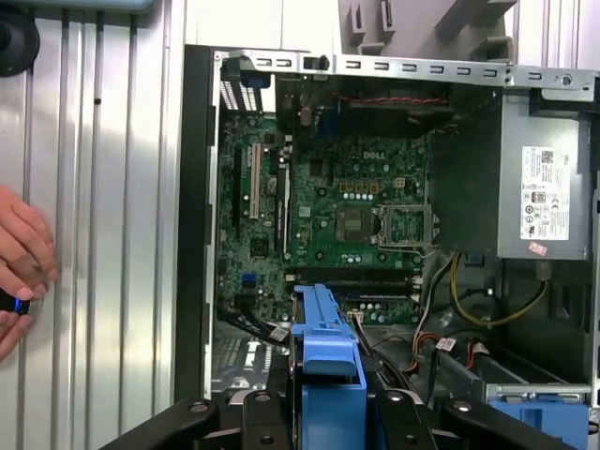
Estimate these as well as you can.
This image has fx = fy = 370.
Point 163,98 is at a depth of 45.2 centimetres.
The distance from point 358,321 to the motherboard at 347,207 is 13.1 centimetres.
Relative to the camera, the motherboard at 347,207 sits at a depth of 44.2 centimetres.
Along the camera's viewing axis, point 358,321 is 41.4 centimetres out.
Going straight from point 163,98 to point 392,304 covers 37.3 centimetres.
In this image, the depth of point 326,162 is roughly 44.2 centimetres.
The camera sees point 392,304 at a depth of 44.6 centimetres.
